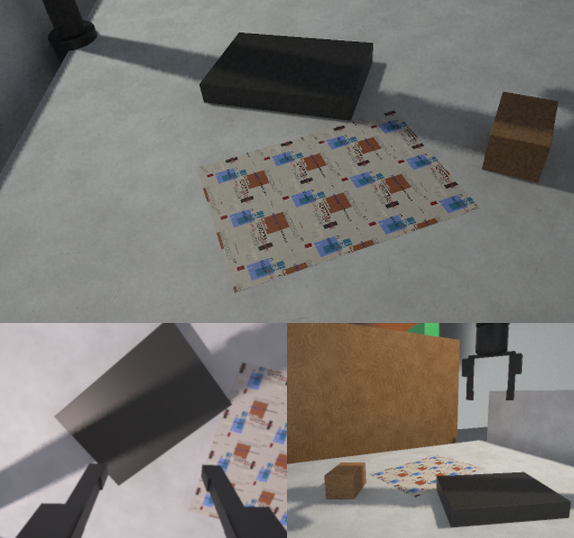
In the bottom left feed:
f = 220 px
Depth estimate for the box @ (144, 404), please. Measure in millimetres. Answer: 350
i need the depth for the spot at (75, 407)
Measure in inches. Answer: 14.1
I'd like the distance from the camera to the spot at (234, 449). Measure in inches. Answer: 15.7
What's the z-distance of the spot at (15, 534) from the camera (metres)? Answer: 0.490
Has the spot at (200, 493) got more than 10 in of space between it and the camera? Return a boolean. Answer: True
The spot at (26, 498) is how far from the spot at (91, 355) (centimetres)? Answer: 31.5
